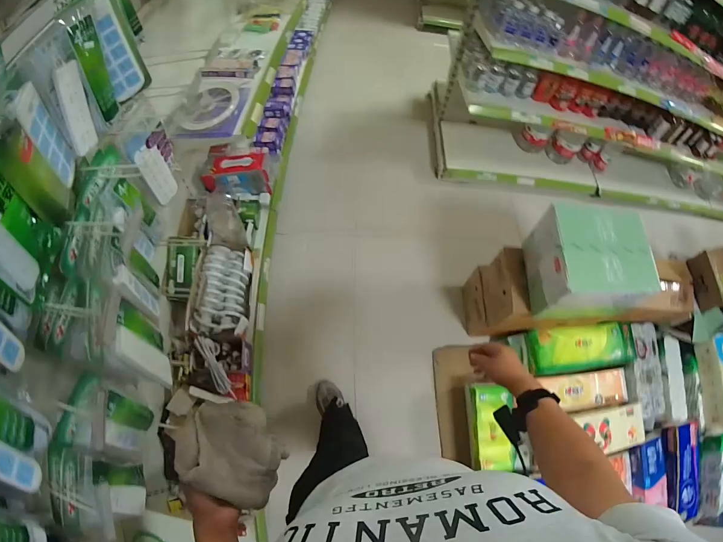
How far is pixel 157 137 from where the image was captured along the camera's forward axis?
0.912m

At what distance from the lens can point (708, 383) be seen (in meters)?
1.036

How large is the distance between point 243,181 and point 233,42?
65.7 centimetres

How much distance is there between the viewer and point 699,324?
112.0cm

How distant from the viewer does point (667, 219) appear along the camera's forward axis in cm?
165.2

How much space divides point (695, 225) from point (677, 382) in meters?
1.275

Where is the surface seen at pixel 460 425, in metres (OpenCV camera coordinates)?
(0.358, 0.598, 1.290)

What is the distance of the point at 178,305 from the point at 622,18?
196.9 cm

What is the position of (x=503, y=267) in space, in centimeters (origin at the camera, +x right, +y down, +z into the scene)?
(45.0, -1.2, 111.3)

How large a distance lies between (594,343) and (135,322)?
1481mm

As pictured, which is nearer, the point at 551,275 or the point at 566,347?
the point at 551,275

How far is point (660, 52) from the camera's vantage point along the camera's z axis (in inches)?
34.60

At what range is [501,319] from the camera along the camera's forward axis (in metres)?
1.121

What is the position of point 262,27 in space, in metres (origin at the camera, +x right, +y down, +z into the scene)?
(-0.506, -1.097, 1.387)

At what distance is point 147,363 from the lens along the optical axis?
2.280 ft

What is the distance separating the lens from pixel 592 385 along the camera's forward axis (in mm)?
1230

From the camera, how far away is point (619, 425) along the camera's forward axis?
103.4 cm

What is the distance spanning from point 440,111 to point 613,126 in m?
0.885

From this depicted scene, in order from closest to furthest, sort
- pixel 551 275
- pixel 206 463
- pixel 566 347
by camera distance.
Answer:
pixel 206 463 < pixel 551 275 < pixel 566 347

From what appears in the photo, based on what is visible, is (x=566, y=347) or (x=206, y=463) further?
(x=566, y=347)

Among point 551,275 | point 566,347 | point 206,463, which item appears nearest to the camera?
point 206,463

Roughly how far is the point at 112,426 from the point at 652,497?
186.9 cm
